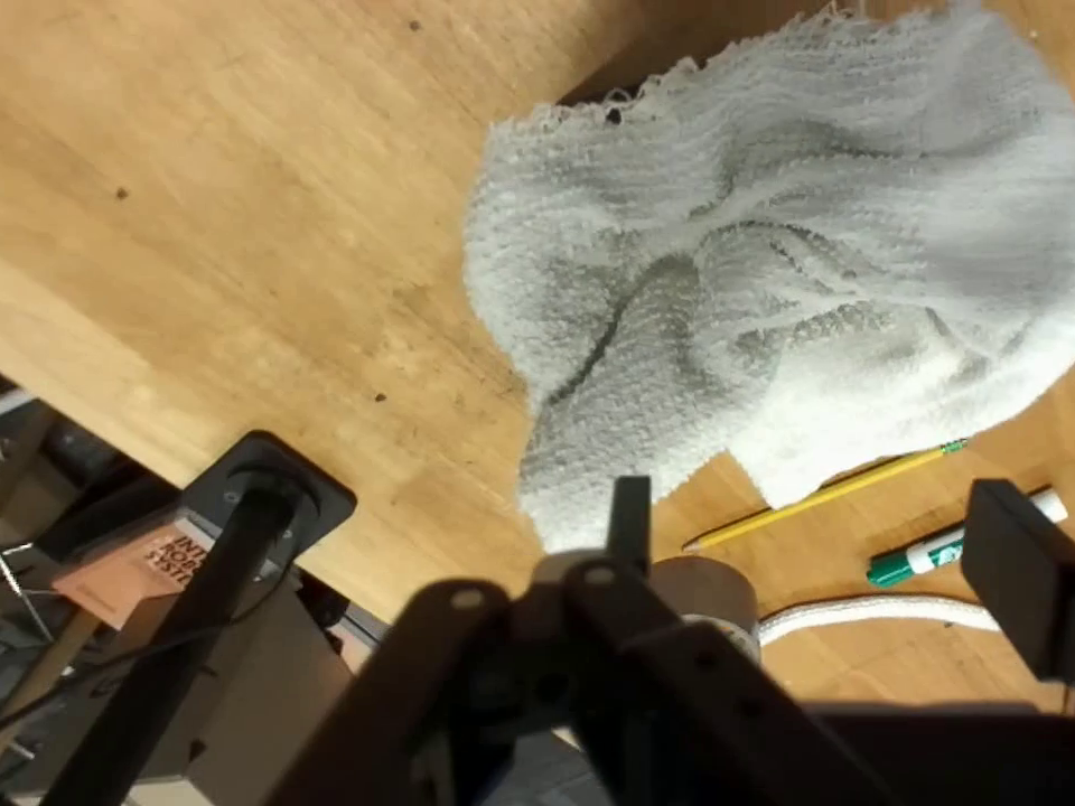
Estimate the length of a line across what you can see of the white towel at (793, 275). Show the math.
Actual size ≈ 13.3 cm
Opposite edges: (718, 56), (858, 464)
Size in the image = √((858 − 718)² + (464 − 56)²) = 431 px
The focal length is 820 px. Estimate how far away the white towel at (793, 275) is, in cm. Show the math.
Depth = focal length × actual size ÷ size in the image = 820 × 13.3 ÷ 431 = 25.3 cm
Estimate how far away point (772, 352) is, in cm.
24.5
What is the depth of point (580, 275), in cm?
25.2
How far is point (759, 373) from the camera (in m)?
0.244
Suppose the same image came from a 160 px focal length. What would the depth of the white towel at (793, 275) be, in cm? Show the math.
Depth = focal length × actual size ÷ size in the image = 160 × 13.3 ÷ 431 = 4.9 cm
